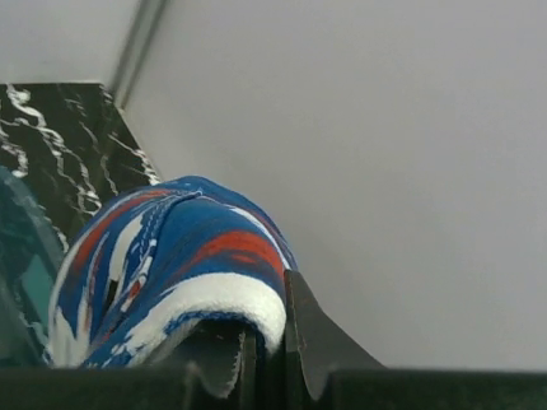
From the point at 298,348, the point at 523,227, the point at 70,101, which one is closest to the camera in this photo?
the point at 298,348

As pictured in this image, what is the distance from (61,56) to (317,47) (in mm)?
359

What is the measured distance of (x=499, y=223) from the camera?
383mm

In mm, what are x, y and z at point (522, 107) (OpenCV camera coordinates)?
(180, -70, 358)

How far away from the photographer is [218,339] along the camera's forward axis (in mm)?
91

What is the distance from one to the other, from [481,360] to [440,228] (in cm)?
11.6

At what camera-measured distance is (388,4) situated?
0.42m

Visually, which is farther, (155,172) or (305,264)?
(155,172)

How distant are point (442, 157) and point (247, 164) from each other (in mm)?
234

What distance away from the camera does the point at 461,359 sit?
423 mm

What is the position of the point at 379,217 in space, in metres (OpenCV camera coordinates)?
(0.098, 0.011, 0.458)

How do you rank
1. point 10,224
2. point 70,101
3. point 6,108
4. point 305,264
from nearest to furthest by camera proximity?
1. point 10,224
2. point 305,264
3. point 6,108
4. point 70,101

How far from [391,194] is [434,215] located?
4.4 centimetres

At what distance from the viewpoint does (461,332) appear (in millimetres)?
420

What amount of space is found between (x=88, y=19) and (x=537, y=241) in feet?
1.83

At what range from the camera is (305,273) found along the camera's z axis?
1.739 ft

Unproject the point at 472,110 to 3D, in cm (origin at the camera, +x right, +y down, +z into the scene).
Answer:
(15.4, -7.3, 38.3)

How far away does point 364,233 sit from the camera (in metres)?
0.47

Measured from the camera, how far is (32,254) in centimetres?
44.2

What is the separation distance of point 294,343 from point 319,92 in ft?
1.37

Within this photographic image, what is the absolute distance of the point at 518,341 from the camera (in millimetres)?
386

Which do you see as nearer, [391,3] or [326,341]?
[326,341]

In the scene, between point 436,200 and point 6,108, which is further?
point 6,108
